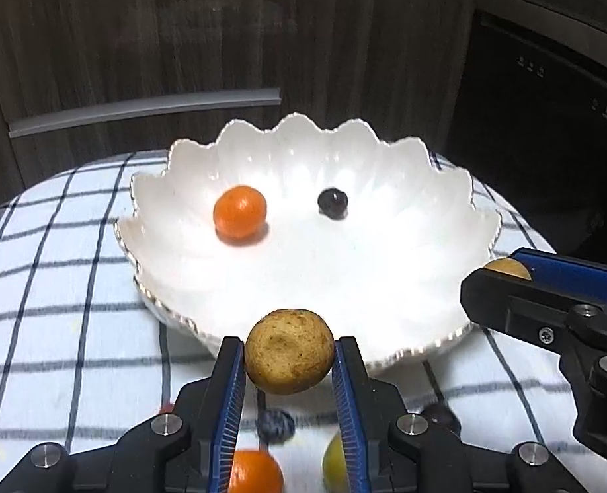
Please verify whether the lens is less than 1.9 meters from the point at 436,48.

Yep.

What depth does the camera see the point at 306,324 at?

The point at 306,324 appears at a camera distance of 0.112 meters.

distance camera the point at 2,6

The point at 2,6 lies at roughly 0.487 meters from the camera.

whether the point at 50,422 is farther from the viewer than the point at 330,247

Nope.

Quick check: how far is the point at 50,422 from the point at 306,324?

The point at 50,422 and the point at 306,324 sit about 0.205 meters from each other.

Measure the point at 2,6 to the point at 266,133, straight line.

The point at 2,6 and the point at 266,133 are 0.610 meters apart.

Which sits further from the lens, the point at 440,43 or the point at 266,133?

Between the point at 440,43 and the point at 266,133, the one that lies farther from the camera is the point at 440,43.

